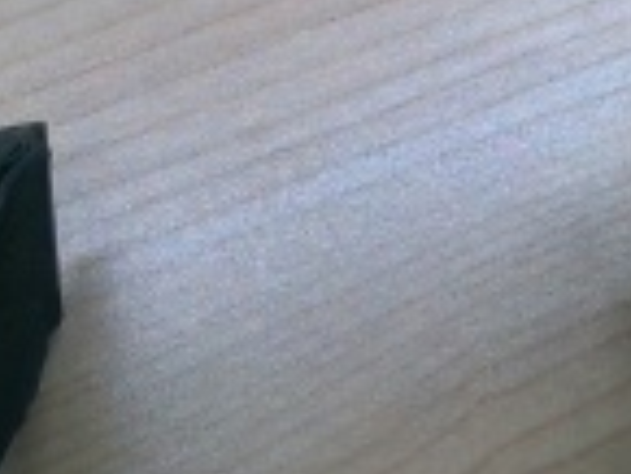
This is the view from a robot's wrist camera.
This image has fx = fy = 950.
1. does the point at (202, 384) sit closer to the lens than the point at (380, 19) does
Return a boolean.
True
2. What depth would a depth sensor at the camera report for the point at (76, 306)? Answer in meters. Just the number.
0.105
3. Give the 3D distance separating the point at (76, 306) and the point at (380, 19). Answer in meters. Just the number.
0.053
4. I'm wondering how far the point at (432, 193) is from the point at (432, 19). Answer in meters. Just the number.
0.026
5. Compute the depth of the point at (432, 193) in camera coordinates. Answer in meters. Just the number.
0.113
